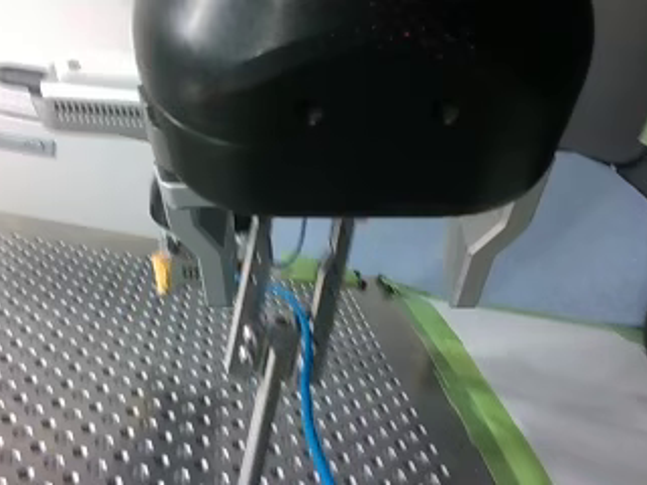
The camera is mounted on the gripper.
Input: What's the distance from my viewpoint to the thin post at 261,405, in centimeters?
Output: Its depth is about 20.2 cm.
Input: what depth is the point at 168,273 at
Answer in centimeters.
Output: The point at 168,273 sits about 40.2 cm away.
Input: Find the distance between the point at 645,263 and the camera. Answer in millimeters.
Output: Close to 881 mm.
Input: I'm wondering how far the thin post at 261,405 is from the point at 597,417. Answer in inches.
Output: I'd say 14.8 in.
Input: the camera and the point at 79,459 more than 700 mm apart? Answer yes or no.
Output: no
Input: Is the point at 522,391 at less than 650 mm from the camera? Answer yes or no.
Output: yes
